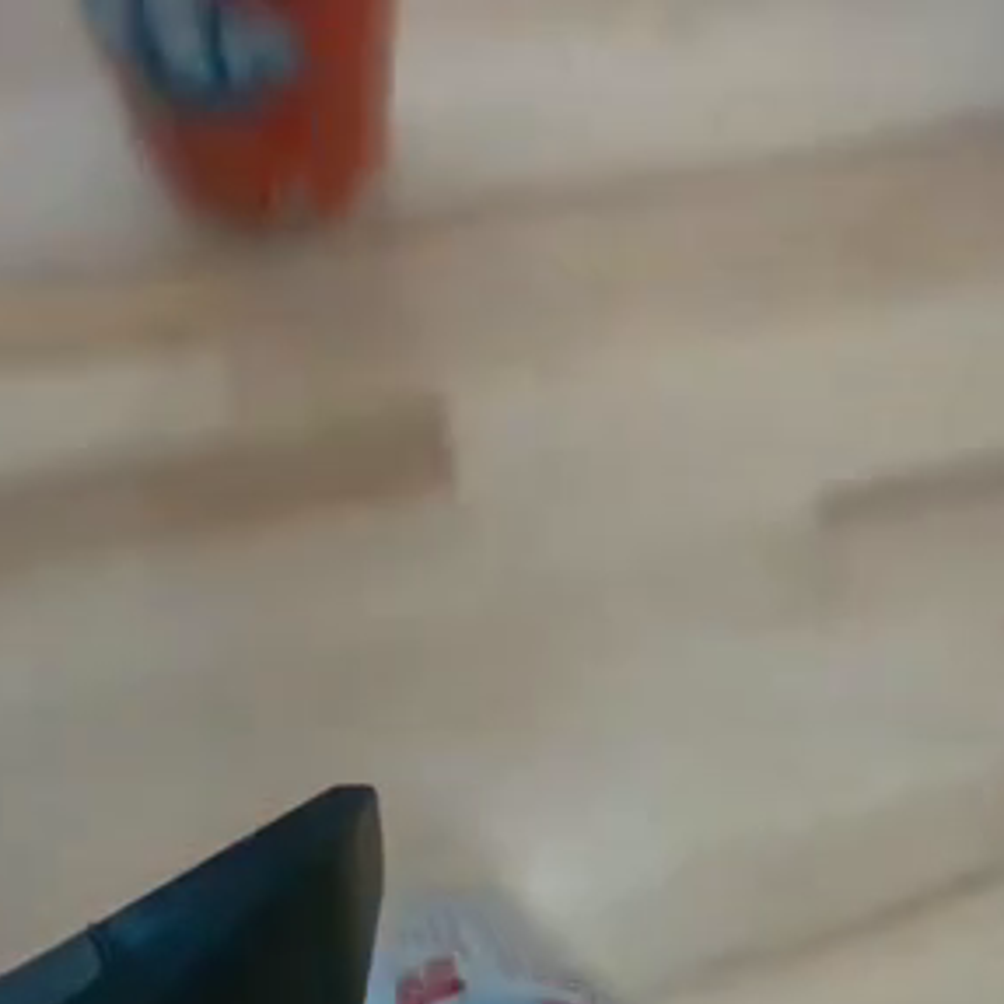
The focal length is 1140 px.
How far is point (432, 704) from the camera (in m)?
0.293
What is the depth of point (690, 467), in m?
0.310
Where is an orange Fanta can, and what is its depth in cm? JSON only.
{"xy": [253, 75], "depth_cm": 21.8}
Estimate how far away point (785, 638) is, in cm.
31.3
